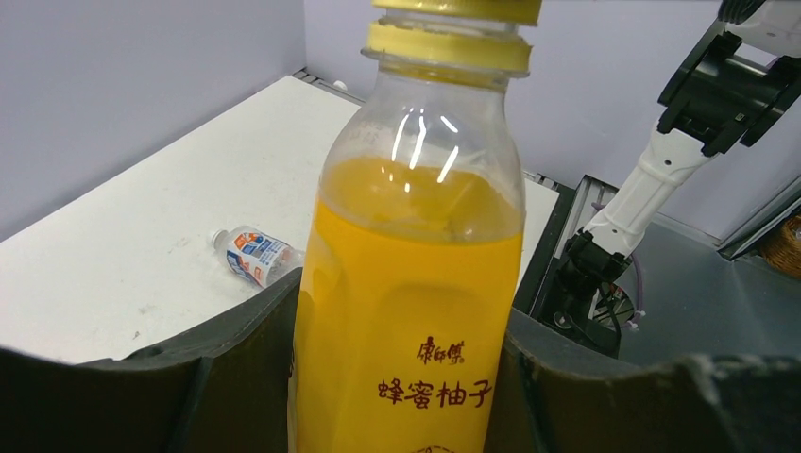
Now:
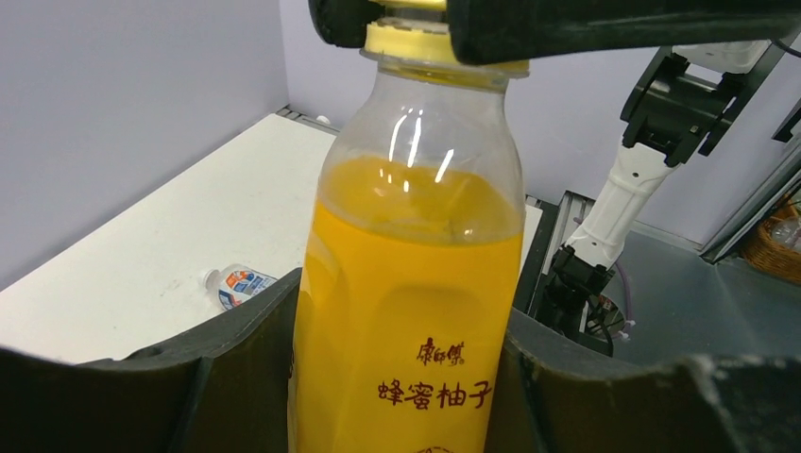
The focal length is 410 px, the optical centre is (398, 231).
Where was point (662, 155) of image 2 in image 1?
[700, 143]
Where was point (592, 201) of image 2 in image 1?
[612, 187]
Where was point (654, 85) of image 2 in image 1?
[700, 67]
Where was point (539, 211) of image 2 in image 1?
[556, 194]
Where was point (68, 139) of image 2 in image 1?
[80, 86]
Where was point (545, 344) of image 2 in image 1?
on the gripper
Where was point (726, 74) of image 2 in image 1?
[785, 57]
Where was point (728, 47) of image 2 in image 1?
[796, 27]
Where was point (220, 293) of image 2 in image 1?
[228, 253]
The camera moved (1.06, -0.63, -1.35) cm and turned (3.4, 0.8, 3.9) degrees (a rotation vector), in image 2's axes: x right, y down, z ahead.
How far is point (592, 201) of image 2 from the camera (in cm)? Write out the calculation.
Same point in image 1: (612, 187)
Lens distortion: small
Corrected for the turn = (612, 187) rotated by (-3.4, -0.8, -3.9) degrees = (601, 198)
Disparity in x = 601 - 592 = 9 px, too small to triangulate
Depth ≈ 88.9 cm
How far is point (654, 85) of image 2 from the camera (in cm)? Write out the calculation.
Same point in image 1: (700, 67)
Lens distortion: small
Corrected for the turn = (700, 67) rotated by (-3.4, -0.8, -3.9) degrees = (674, 77)
Disparity in x = 674 - 654 = 20 px
Pixels from centre = 674 - 398 = 276 px
Depth = (focal length × move right - pixels from centre × move ahead) / disparity = (410 × 1.06 - 276 × (-1.35)) / 20 = (434.6 - (-372.6)) / 20 = 807.2 / 20 = 40.4 cm
